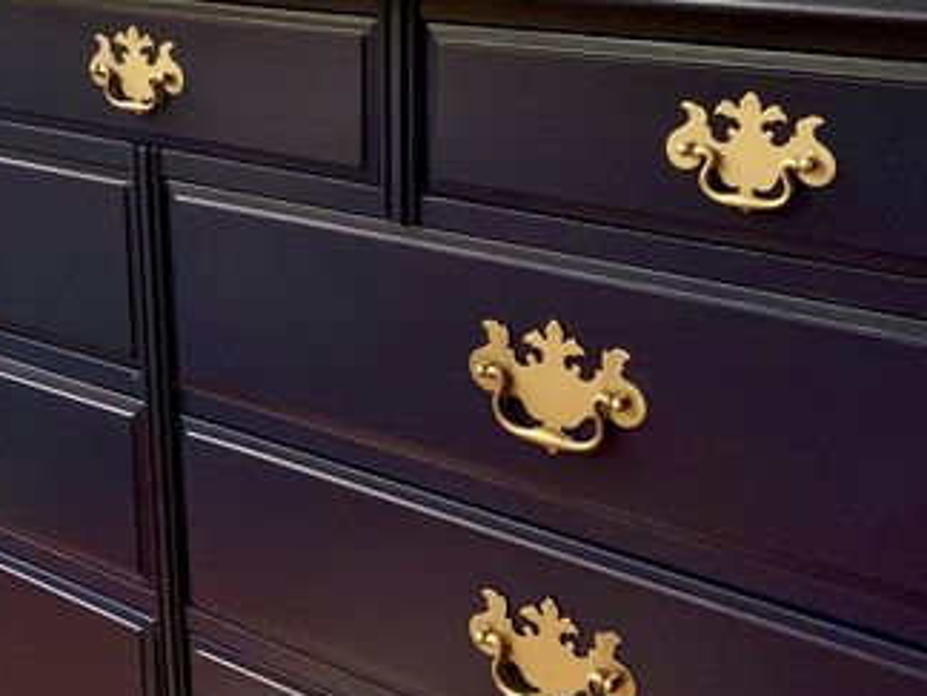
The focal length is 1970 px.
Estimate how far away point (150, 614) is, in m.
1.508
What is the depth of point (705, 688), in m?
1.220
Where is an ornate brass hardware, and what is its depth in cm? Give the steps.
Position in the image: (556, 390)
Endpoints: (470, 359), (642, 422)
Size in pixels = √((642 − 470)² + (422 − 359)²) = 183 px
Physical size ≈ 11.3 cm
Depth = focal length × physical size ÷ size in pixels = 1970 × 11.3 ÷ 183 = 121.6 cm
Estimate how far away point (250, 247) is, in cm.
134.1
